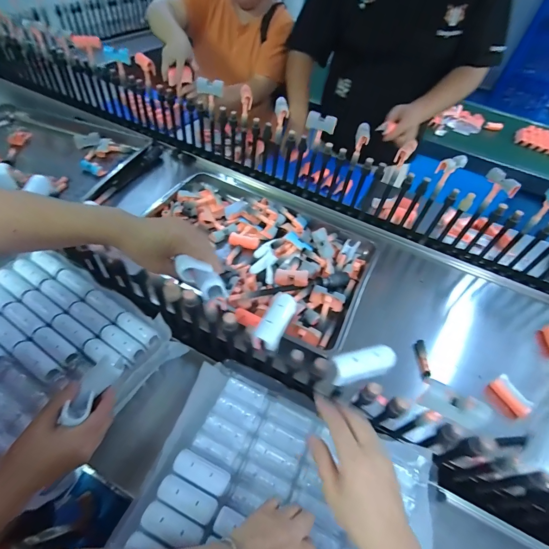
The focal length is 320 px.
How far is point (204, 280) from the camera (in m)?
0.398
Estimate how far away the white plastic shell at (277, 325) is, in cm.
42.0
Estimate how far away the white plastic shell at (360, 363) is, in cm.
39.1
